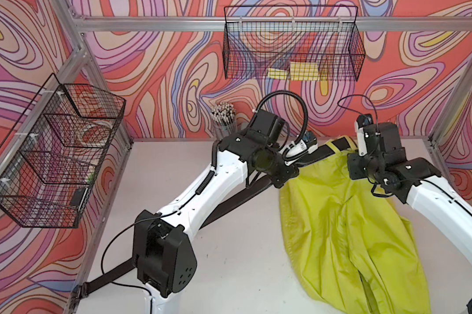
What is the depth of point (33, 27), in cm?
78.0
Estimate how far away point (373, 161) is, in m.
0.68
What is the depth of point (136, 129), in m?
1.22
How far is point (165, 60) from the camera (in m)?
1.02
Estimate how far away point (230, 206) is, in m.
0.84
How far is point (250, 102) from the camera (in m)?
1.15
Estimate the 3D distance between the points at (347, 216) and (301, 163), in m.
0.20
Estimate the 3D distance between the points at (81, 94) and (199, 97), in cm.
36.1
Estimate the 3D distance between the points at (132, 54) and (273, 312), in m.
0.87
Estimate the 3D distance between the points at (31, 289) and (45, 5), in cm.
70.5
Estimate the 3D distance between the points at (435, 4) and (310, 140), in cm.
57.6
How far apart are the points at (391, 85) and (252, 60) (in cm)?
48.0
